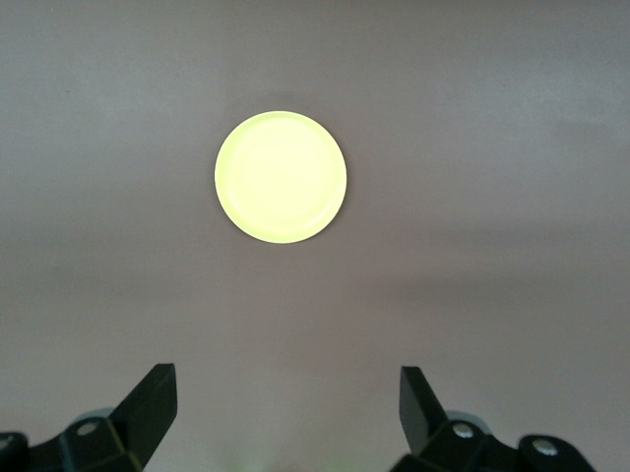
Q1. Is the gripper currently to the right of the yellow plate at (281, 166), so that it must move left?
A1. yes

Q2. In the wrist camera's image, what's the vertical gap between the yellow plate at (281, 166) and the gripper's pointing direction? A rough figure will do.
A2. up: 12 cm

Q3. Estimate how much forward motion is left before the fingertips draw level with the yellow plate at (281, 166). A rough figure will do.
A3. ~40 cm

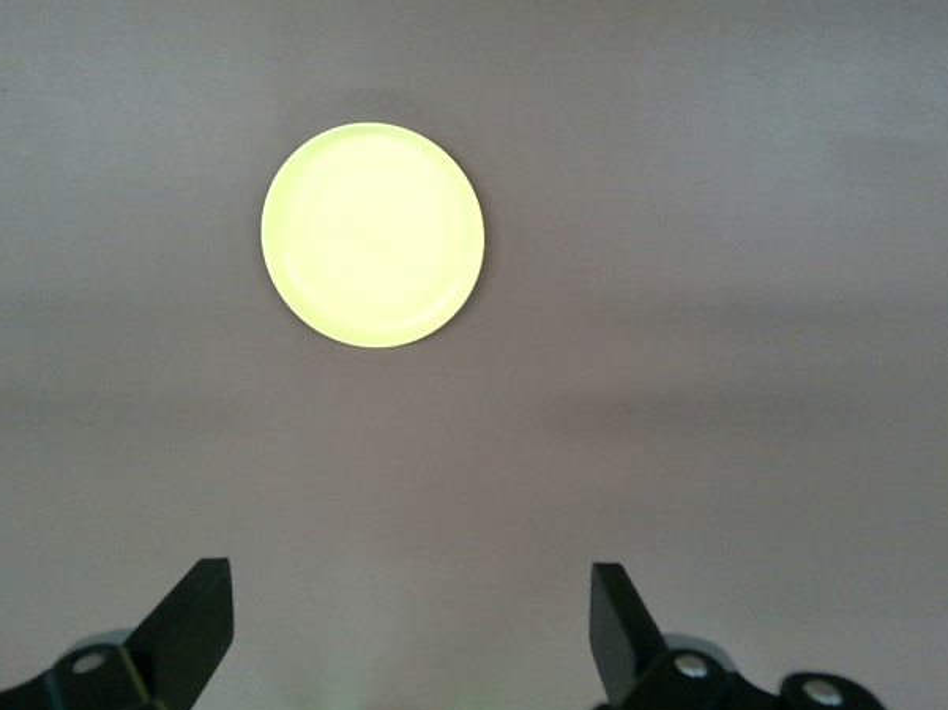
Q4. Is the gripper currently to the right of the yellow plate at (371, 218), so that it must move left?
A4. yes

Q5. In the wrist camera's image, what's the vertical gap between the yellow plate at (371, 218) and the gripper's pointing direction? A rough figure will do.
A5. up: 13 cm

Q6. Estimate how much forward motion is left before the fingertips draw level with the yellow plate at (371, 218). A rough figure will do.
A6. ~37 cm

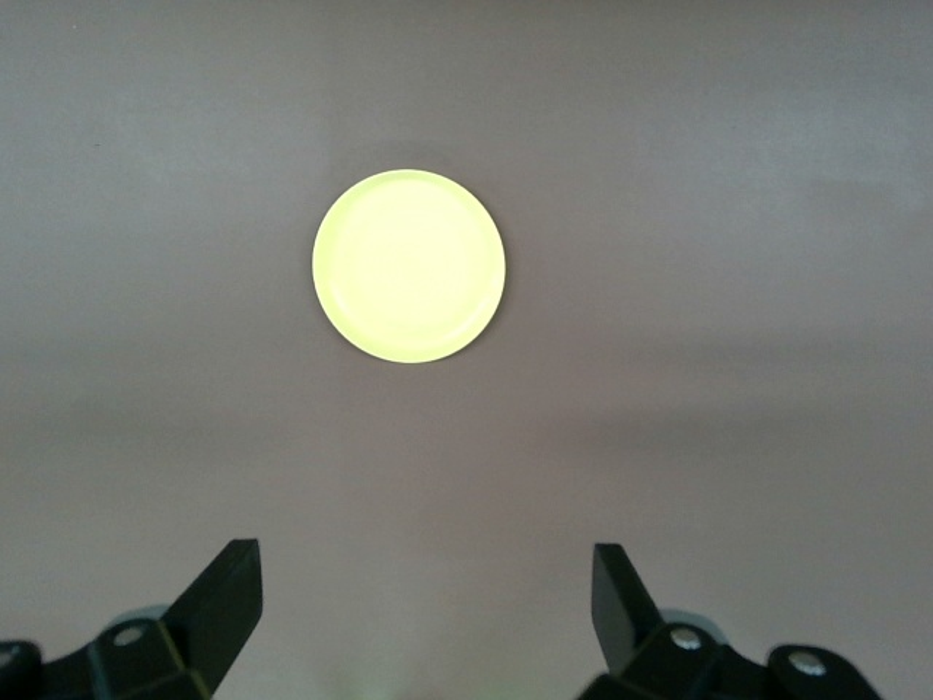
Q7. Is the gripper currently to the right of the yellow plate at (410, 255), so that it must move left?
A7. yes

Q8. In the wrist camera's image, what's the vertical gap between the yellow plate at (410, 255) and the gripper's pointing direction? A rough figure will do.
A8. up: 11 cm

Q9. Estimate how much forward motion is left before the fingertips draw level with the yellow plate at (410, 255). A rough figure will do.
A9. ~40 cm

